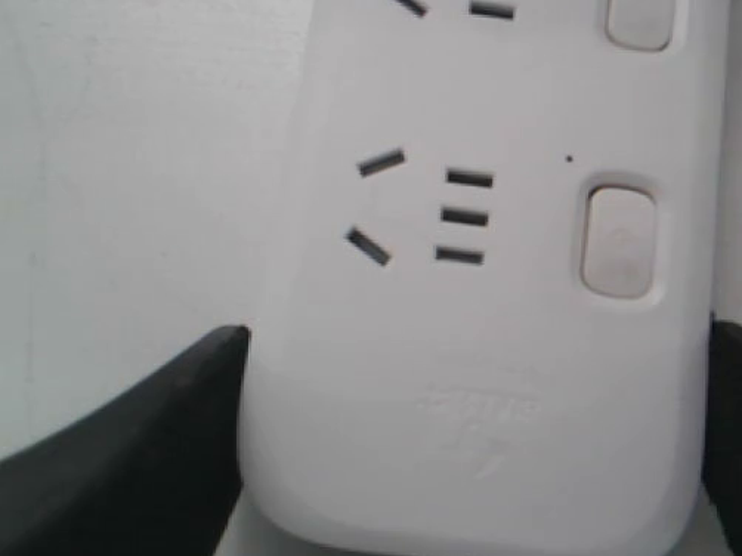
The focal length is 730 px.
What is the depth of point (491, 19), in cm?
11.7
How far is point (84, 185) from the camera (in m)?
0.138
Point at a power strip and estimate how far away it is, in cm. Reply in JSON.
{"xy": [475, 386], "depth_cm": 10.4}
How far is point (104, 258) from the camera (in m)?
0.136
